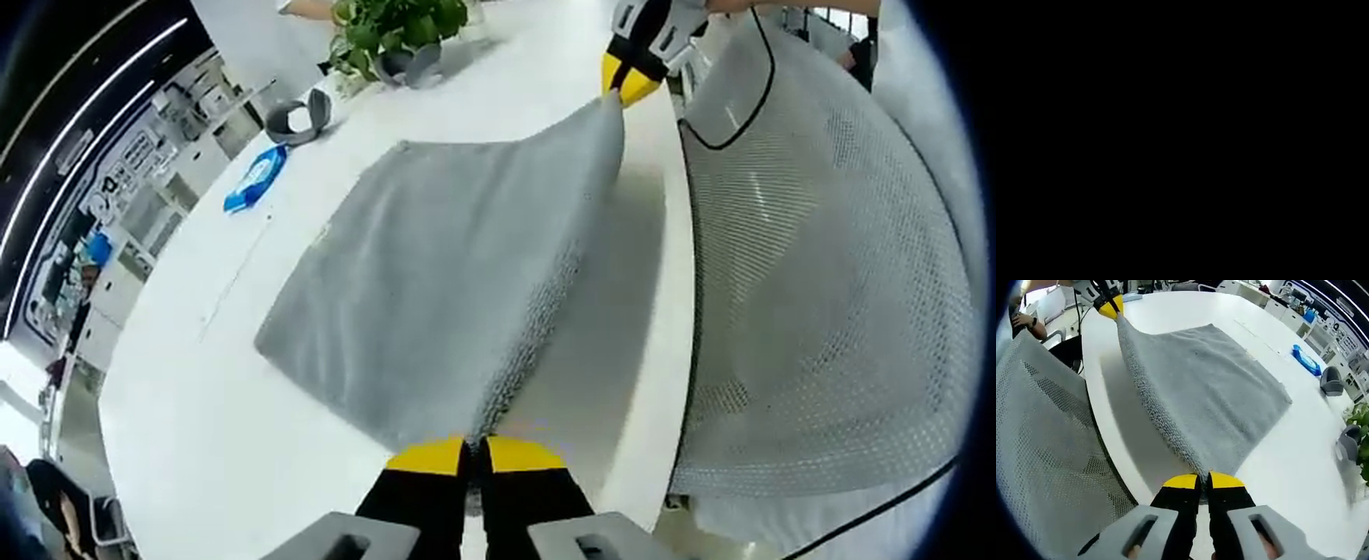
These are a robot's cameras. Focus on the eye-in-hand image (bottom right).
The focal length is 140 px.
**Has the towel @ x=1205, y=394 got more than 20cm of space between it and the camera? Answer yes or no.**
Yes

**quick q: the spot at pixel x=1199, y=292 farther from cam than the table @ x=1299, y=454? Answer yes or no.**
Yes

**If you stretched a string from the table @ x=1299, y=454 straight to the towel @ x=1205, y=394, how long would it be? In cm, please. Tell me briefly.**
distance from the table @ x=1299, y=454 to the towel @ x=1205, y=394 is roughly 24.9cm

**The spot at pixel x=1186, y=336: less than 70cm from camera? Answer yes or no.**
Yes

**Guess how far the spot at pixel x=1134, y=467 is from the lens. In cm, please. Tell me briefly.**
Seen from the camera, the spot at pixel x=1134, y=467 lies at a depth of 19.4cm.

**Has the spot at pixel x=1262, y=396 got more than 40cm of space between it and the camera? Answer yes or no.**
No

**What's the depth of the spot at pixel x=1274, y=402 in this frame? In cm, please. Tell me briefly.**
The camera is separated from the spot at pixel x=1274, y=402 by 27.9cm.

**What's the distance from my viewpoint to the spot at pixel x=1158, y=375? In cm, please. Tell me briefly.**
Along the camera's viewing axis, the spot at pixel x=1158, y=375 is 25.9cm out.

